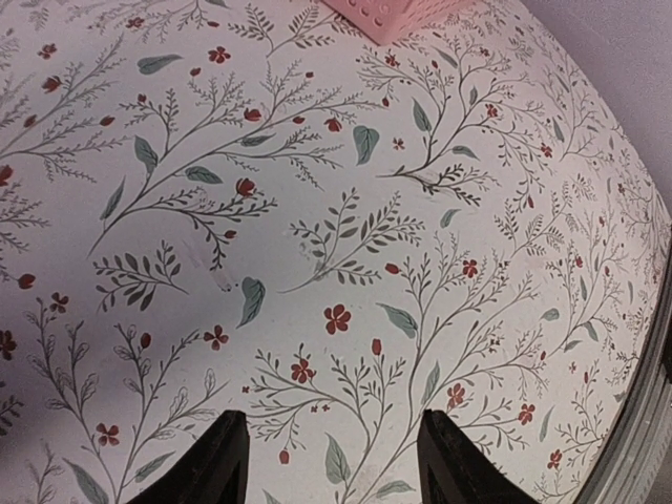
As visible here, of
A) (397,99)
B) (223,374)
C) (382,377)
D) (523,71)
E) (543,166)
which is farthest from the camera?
(523,71)

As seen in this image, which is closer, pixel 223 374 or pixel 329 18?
pixel 223 374

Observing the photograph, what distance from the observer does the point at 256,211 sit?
8.02 inches

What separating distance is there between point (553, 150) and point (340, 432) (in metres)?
0.332

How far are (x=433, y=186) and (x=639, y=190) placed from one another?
0.392 meters

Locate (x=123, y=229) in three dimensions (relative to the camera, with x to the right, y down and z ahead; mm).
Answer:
(-117, -10, 177)

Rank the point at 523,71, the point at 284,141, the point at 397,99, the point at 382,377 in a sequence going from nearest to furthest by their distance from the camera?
1. the point at 382,377
2. the point at 284,141
3. the point at 397,99
4. the point at 523,71

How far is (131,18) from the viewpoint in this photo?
8.36 inches

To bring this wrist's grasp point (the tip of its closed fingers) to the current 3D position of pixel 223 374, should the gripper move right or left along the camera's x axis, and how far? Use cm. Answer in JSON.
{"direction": "left", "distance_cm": 5.8}

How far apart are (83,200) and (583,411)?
413mm

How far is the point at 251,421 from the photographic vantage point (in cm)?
17.2

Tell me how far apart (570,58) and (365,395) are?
0.555 m

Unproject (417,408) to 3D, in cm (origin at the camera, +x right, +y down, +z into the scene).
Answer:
(5.2, 9.9, 20.0)

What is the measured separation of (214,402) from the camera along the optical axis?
0.554 ft

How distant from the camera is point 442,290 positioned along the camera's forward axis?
227mm

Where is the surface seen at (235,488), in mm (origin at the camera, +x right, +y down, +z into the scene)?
(-27, 68, 83)

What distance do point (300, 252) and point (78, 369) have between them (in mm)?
144

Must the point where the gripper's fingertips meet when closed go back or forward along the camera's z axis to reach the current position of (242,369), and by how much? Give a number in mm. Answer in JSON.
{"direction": "forward", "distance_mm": 84}

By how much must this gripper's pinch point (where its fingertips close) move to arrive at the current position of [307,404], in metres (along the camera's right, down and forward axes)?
(-0.014, 0.035, 0.089)

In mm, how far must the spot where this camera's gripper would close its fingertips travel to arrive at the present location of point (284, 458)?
103

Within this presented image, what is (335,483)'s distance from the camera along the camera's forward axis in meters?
0.174

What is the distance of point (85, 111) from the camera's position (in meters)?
0.185

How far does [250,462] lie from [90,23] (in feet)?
1.083

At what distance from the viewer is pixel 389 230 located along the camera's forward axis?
8.93 inches

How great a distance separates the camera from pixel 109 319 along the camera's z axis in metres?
0.163

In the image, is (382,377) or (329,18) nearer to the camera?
(382,377)
